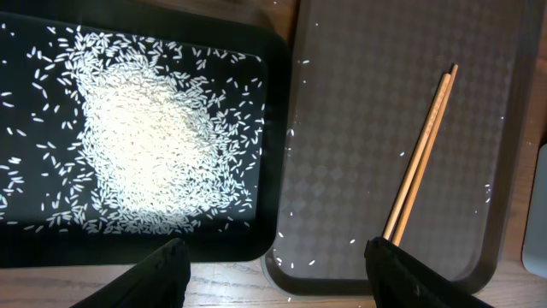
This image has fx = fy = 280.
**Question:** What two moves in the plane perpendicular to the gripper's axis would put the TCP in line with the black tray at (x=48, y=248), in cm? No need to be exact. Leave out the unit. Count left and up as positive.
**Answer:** 17, -8

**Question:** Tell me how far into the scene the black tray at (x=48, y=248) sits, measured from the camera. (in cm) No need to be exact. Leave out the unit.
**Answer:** 21

